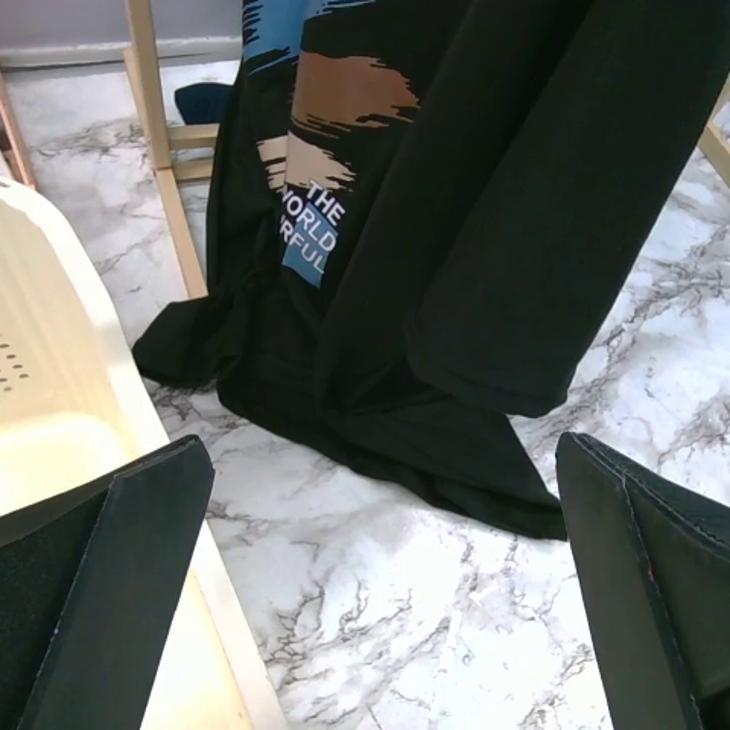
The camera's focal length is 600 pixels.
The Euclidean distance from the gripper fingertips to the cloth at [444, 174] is 155mm.
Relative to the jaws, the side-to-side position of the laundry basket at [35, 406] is 214mm left.
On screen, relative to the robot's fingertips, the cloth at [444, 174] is higher.
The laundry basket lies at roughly 349mm from the camera.
